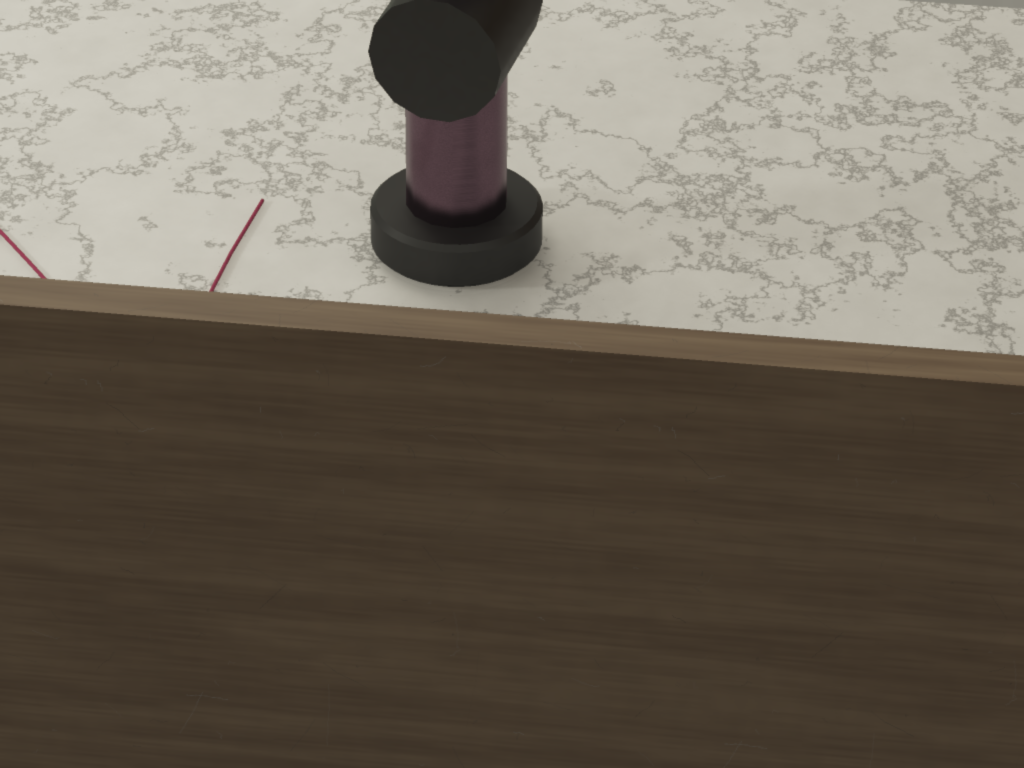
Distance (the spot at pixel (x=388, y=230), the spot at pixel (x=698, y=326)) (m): 0.23
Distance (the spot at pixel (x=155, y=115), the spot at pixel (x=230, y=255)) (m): 0.21
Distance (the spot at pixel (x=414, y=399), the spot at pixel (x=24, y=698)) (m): 0.24
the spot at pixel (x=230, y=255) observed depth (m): 2.32
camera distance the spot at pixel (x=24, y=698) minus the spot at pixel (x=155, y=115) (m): -1.09
